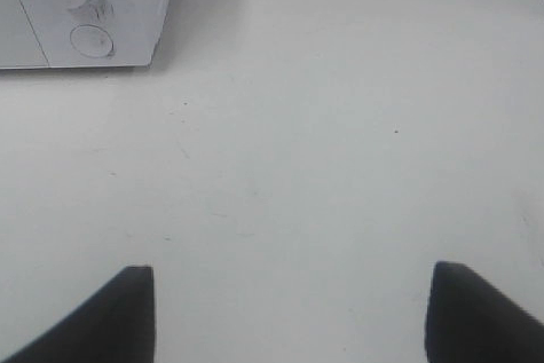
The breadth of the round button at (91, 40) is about three centimetres.
